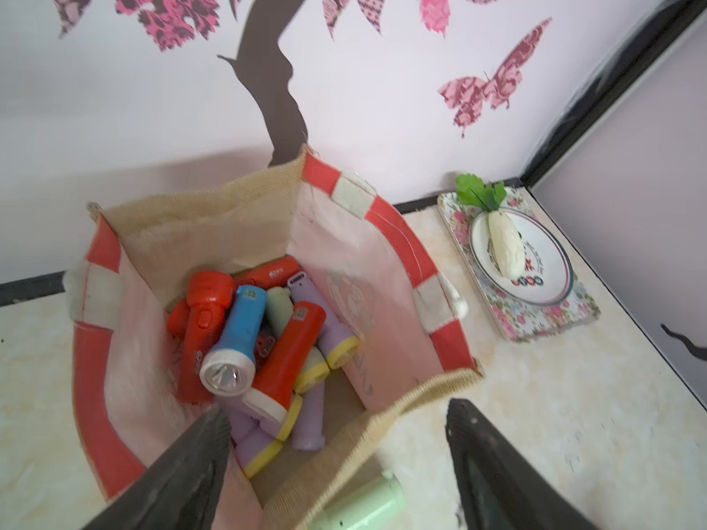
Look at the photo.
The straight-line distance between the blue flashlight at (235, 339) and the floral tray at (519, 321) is 46.7 centimetres.
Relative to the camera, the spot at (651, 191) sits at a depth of 59.0 centimetres.
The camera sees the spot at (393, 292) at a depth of 28.8 centimetres.
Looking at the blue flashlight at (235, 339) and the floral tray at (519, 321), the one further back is the floral tray.
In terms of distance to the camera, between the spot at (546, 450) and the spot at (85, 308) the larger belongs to the spot at (546, 450).
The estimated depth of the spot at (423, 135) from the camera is 52.4 centimetres.
